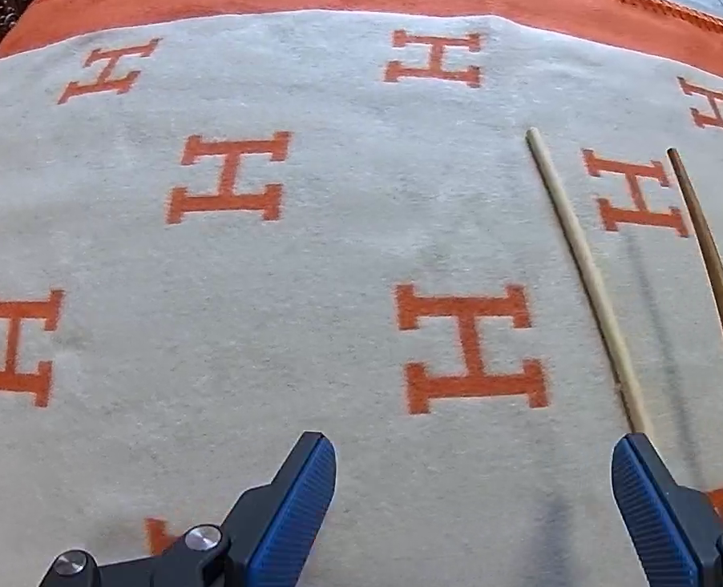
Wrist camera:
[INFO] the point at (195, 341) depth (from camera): 15.9 cm
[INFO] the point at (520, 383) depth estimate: 15.3 cm
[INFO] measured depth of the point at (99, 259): 17.2 cm
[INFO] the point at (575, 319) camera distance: 16.3 cm
